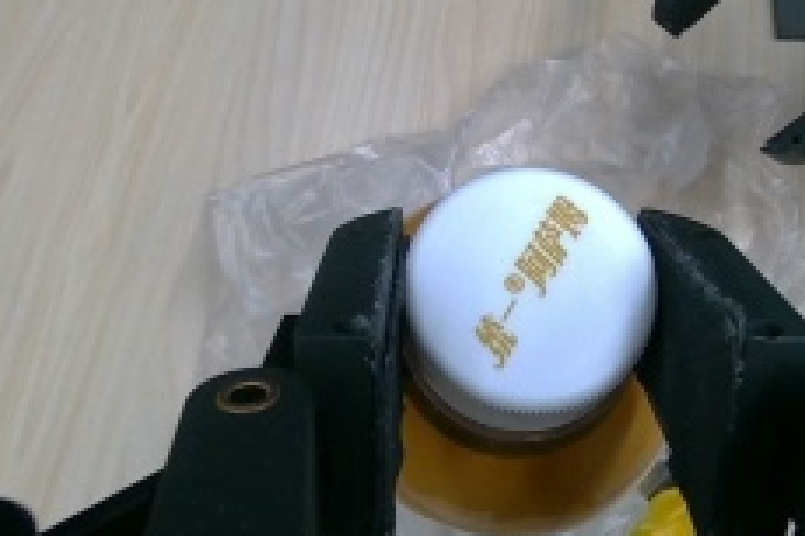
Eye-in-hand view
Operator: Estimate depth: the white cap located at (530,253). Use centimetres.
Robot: It's 9.2 cm away.
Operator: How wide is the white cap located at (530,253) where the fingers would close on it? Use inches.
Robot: 1.2 in or so.
